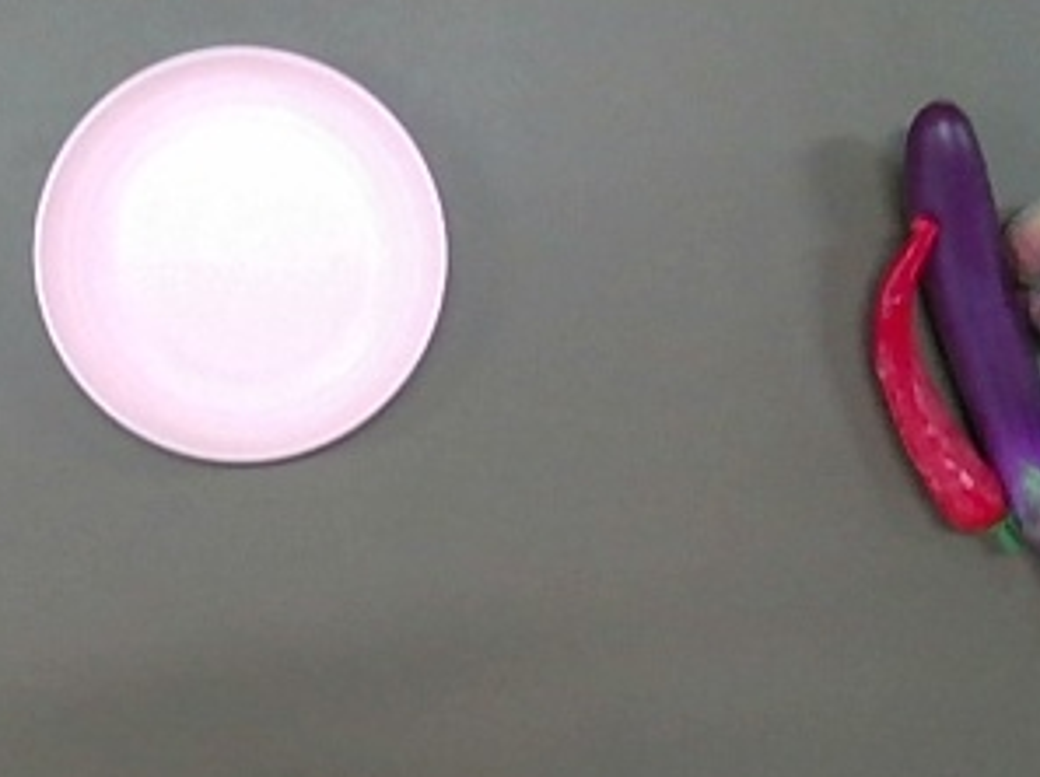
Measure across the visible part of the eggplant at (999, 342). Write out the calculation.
Physical size ≈ 4.1 cm
Opposite edges: (946, 358), (1030, 334)
Size in the image = sqrt((1030 - 946)^2 + (358 - 334)^2) = 87 px
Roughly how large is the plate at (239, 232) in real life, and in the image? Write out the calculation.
Physical size ≈ 19.9 cm
Opposite edges: (241, 47), (241, 460)
Size in the image = 460 - 47 = 413 px
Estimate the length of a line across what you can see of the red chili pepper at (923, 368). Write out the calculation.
Physical size ≈ 13.9 cm
Opposite edges: (896, 260), (964, 528)
Size in the image = sqrt((964 - 896)^2 + (528 - 260)^2) = 276 px
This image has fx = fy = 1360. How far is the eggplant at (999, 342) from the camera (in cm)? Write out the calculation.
Depth = focal length * physical size / size in the image = 1360 * 4.1 / 87 = 64.1 cm
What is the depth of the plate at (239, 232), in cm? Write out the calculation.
Depth = focal length * physical size / size in the image = 1360 * 19.9 / 413 = 65.5 cm
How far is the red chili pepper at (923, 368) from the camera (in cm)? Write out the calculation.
Depth = focal length * physical size / size in the image = 1360 * 13.9 / 276 = 68.5 cm
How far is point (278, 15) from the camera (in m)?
0.671
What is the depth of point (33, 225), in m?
0.670
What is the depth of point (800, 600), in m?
0.696
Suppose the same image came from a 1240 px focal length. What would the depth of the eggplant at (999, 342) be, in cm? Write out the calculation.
Depth = focal length * physical size / size in the image = 1240 * 4.1 / 87 = 58.4 cm
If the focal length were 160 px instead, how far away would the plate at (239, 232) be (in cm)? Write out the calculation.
Depth = focal length * physical size / size in the image = 160 * 19.9 / 413 = 7.7 cm
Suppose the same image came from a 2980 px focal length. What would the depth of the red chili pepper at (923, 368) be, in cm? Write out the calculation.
Depth = focal length * physical size / size in the image = 2980 * 13.9 / 276 = 150.1 cm
